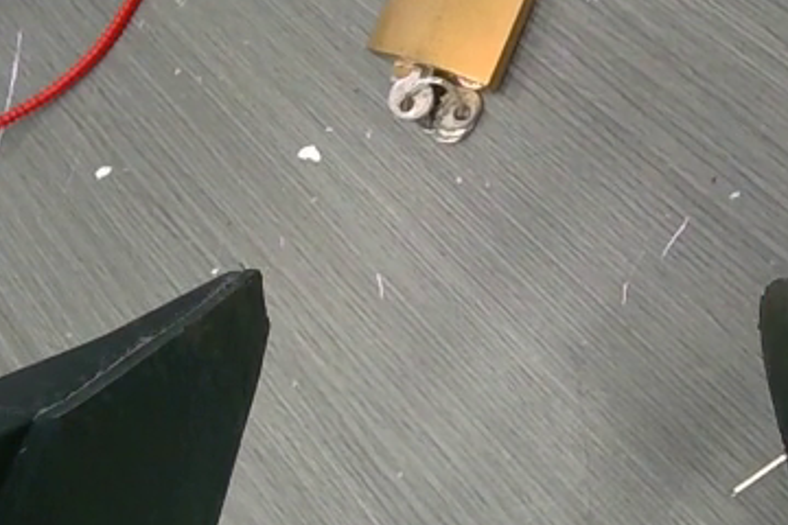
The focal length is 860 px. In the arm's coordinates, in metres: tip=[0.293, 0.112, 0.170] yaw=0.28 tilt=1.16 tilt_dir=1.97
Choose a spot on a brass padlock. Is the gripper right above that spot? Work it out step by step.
Brass padlock: at (454, 16)
Spot straight below the gripper: (640, 358)
Offset right in the picture: about -0.064 m
Offset up in the picture: about 0.128 m
Picture right, in the arm's axes = (cos(yaw), sin(yaw)) = (cos(0.28), sin(0.28)) = (0.961, 0.276)
Picture up, in the arm's axes = (-sin(yaw), cos(yaw)) = (-0.276, 0.961)
Move = offset right * picture right + offset up * picture up = -0.064 * (0.961, 0.276) + 0.128 * (-0.276, 0.961) = (-0.097, 0.105) m
Target = tip + move = (0.293, 0.112) + (-0.097, 0.105) = (0.196, 0.217) m
Distance to move = sqrt((-0.097)^2 + 0.105^2) = 0.143 m
Lined up (within 0.02 m)? 0.143 >= 0.02, so no
